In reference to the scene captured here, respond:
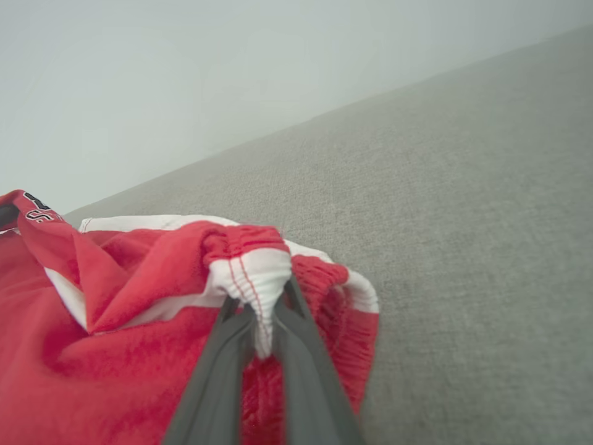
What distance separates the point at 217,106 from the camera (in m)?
0.496

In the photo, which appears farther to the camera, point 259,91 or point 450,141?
point 259,91

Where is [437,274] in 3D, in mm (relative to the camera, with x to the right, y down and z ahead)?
(53, 20, 121)

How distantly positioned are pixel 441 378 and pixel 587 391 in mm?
35

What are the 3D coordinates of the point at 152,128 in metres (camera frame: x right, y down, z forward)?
(-0.258, -0.168, 0.532)

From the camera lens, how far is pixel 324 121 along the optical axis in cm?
29.0

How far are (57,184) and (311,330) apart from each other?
788 millimetres

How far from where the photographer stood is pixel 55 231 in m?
0.173

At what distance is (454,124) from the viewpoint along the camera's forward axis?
199 mm

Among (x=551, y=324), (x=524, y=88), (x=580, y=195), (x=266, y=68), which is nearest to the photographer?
(x=551, y=324)

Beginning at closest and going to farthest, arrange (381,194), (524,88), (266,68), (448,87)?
(381,194) < (524,88) < (448,87) < (266,68)

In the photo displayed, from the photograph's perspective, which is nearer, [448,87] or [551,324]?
[551,324]

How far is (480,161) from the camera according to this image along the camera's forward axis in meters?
0.163

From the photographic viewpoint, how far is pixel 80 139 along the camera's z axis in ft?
1.832

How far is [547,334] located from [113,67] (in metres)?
0.595

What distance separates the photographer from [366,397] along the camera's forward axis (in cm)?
9.7

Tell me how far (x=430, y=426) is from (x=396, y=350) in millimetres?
24

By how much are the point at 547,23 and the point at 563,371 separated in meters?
0.447

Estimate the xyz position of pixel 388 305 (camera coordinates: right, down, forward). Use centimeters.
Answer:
(3.5, 3.2, 11.9)

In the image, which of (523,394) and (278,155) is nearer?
(523,394)

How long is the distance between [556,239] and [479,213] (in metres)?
0.028

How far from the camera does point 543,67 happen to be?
218 mm

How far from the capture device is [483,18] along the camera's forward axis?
1.271ft
